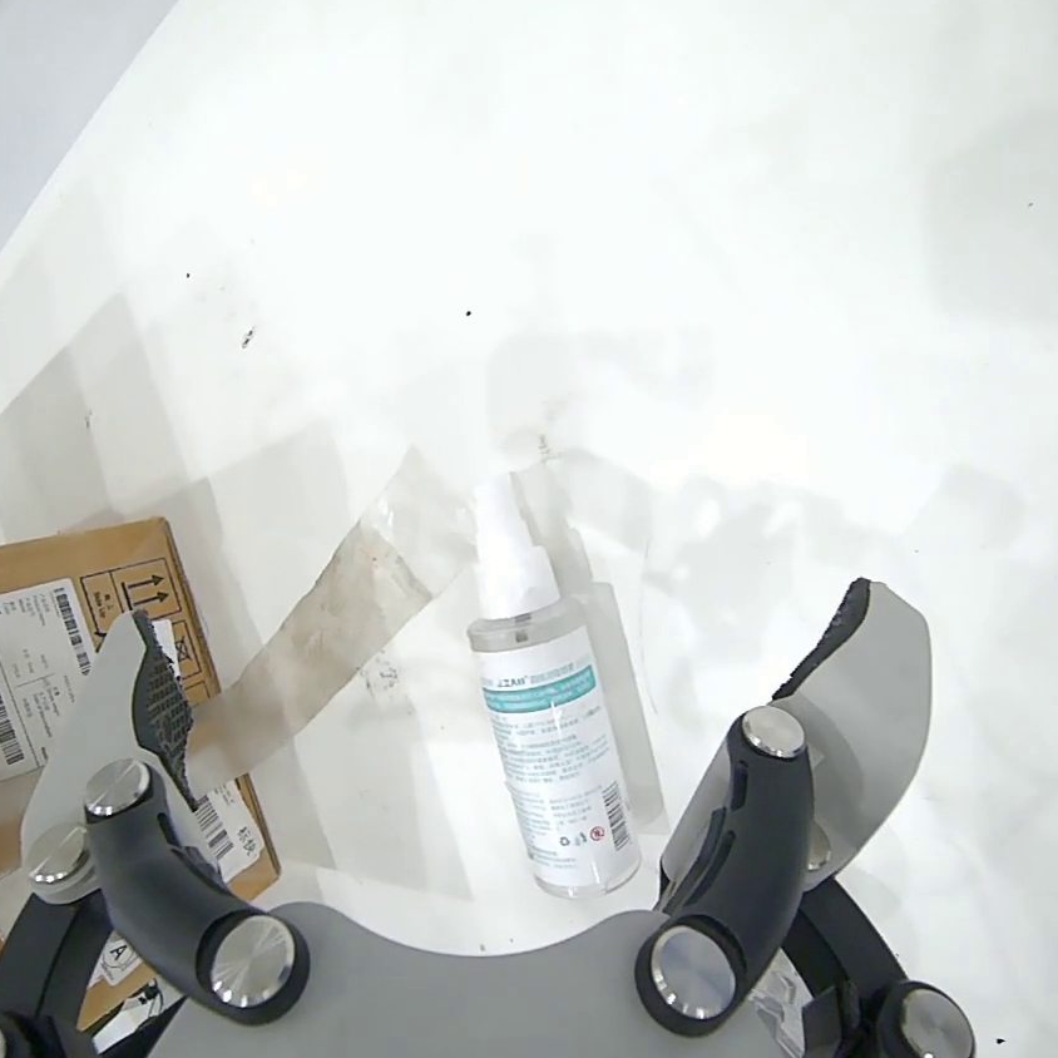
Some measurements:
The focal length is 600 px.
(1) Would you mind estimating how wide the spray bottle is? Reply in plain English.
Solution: The real width of the spray bottle is roughly 4 cm.
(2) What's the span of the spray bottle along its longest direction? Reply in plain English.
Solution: Based on the photo, the length of the spray bottle is estimated at 14 cm.
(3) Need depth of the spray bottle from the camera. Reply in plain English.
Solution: From the lens, the spray bottle is about 19 cm away.
